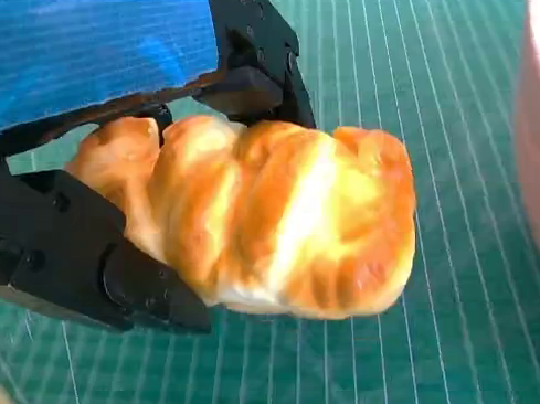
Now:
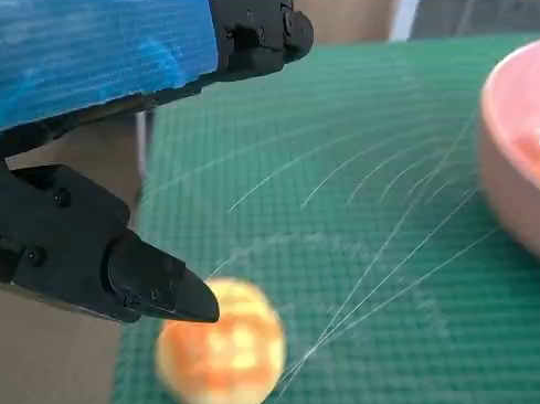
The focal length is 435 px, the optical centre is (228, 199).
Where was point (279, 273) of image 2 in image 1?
[125, 354]
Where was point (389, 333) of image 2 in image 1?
out of view
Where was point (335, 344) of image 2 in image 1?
out of view
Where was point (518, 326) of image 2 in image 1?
out of view
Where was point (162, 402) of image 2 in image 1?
out of view
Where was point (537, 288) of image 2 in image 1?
out of view
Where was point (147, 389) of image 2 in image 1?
out of view
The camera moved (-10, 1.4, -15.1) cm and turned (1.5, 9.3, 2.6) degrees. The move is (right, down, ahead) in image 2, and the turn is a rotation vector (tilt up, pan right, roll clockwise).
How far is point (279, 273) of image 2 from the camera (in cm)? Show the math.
Match in image 1: (125, 354)
Lens distortion: small
Without the rotation = (125, 354) rotated by (-1.5, -9.3, -2.6) degrees = (53, 382)
Shift in x = 53 - 279 = -226 px
Pixels from centre = 53 - 228 = -175 px
Depth = (focal length * move right - pixels from centre * move ahead) / shift = (435 * (-10) - (-175) * (-15.1)) / (-226) = (-4350 - 2642.5) / (-226) = -6992.5 / (-226) = 30.9 cm
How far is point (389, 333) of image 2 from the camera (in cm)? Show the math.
Match in image 1: out of view, so can't triangulate
Depth by eye ~ 27.6 cm
